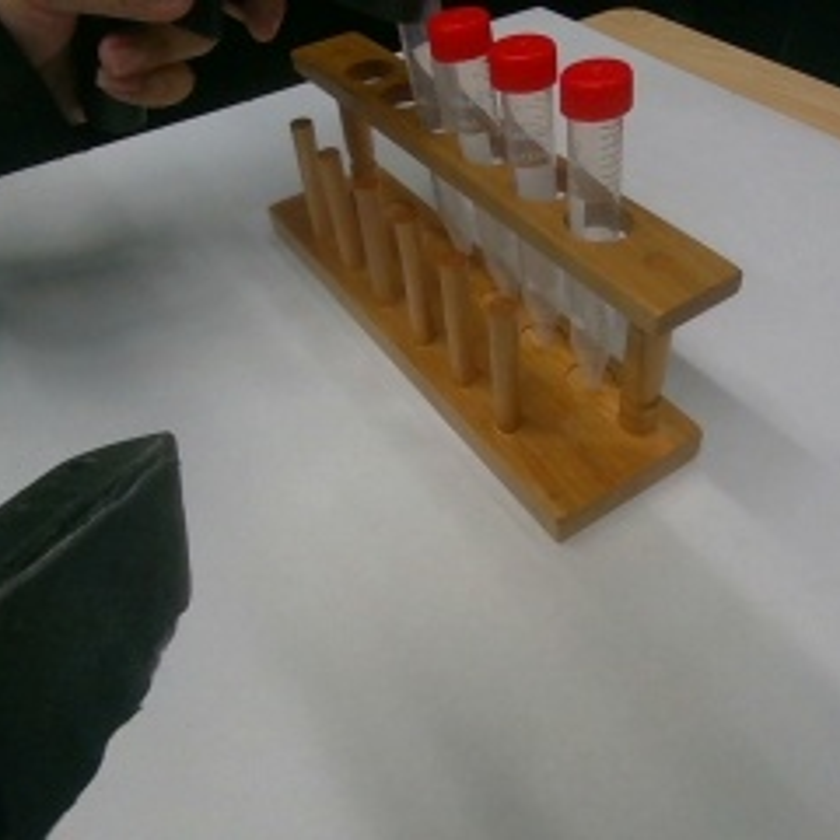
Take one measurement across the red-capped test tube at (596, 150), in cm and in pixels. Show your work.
Actual size ≈ 5.2 cm
Opposite edges: (596, 61), (596, 239)
Size in pixels = 239 - 61 = 178 px
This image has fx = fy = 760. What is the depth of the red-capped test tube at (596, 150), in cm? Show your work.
Distance = focal length × actual size / size in pixels = 760 × 5.2 / 178 = 22.2 cm
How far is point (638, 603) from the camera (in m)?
0.247
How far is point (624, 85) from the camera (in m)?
0.213
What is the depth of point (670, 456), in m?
0.272
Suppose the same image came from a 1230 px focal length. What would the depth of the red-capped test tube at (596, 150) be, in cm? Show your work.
Distance = focal length × actual size / size in pixels = 1230 × 5.2 / 178 = 35.9 cm
